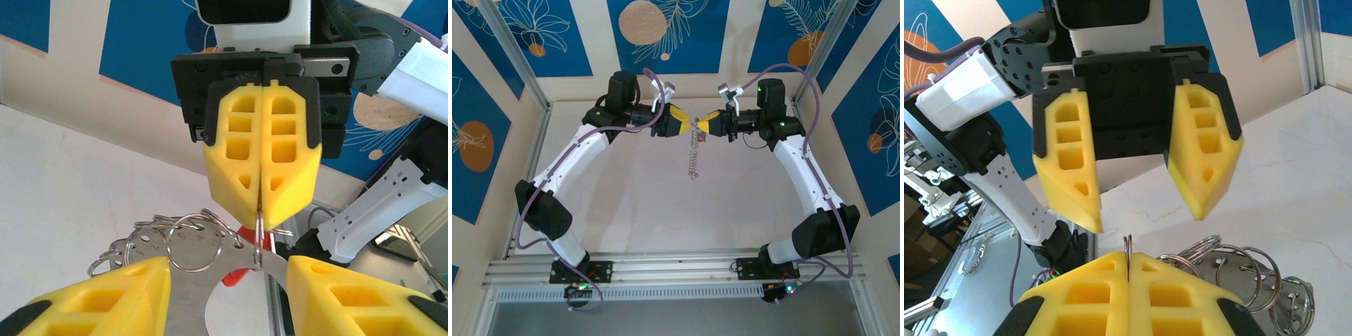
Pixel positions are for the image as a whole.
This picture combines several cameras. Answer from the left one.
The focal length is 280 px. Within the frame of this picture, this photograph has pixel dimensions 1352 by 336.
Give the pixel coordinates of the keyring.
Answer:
[259, 236]

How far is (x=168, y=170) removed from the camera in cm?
68.0

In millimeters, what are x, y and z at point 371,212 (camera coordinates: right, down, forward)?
(231, 70, 428)

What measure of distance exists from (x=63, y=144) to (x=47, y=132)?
0.165 ft

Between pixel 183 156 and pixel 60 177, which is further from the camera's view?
pixel 183 156

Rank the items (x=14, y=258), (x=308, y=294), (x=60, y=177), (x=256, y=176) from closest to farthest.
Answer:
(x=308, y=294) → (x=256, y=176) → (x=14, y=258) → (x=60, y=177)

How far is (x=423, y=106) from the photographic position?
27.5cm

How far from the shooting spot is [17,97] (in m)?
0.672

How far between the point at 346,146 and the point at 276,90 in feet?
2.229

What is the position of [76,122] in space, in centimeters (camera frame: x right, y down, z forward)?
(-38.6, -11.8, 71.0)

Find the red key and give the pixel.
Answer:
(234, 274)

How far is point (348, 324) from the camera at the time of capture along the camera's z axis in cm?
5.5

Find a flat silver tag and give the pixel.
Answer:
(210, 301)

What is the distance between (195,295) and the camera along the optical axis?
0.407 ft

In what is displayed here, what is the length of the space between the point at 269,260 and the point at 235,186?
3.4 centimetres

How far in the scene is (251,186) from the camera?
108mm

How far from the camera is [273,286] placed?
1.782 ft

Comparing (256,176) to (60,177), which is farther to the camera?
(60,177)

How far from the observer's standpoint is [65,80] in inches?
25.36

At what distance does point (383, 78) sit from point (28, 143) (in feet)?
2.085
